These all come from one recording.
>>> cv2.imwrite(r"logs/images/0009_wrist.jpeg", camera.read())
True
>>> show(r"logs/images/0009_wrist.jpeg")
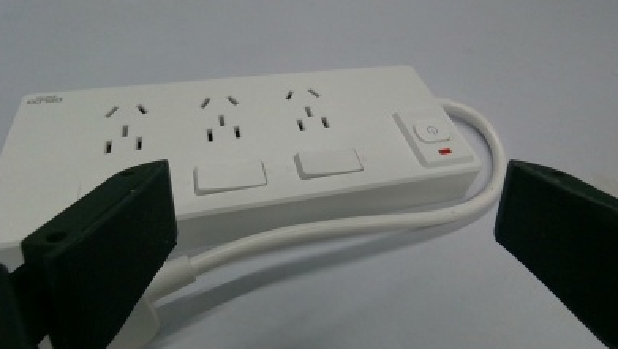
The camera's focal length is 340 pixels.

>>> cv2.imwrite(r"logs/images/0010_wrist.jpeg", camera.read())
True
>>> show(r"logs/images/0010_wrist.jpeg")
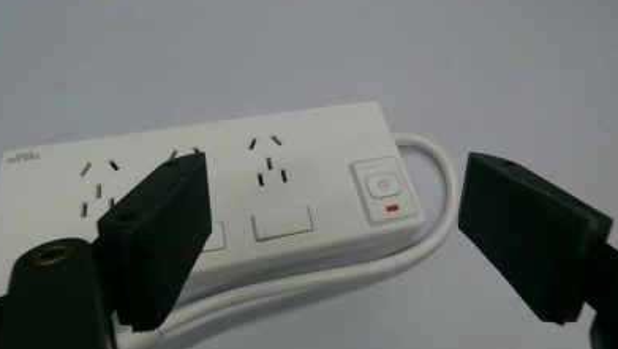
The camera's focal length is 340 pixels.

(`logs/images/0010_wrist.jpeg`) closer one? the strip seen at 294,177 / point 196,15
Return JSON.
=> {"answer": "strip seen at 294,177"}
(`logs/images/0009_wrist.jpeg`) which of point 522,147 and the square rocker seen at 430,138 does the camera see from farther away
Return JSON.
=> {"answer": "point 522,147"}
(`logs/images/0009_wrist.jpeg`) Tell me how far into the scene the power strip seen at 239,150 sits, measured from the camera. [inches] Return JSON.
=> {"answer_in": 6.2}
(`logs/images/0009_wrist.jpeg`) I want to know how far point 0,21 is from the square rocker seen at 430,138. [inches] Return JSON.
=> {"answer_in": 12.1}
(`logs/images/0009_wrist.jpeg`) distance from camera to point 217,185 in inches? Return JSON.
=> {"answer_in": 5.6}
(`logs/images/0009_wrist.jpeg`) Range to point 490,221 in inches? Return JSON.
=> {"answer_in": 7.0}
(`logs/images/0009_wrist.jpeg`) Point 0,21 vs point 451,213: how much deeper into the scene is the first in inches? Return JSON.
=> {"answer_in": 3.2}
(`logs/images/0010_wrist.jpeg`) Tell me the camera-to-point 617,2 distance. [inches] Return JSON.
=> {"answer_in": 13.5}
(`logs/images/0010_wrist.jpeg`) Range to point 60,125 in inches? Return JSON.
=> {"answer_in": 8.8}
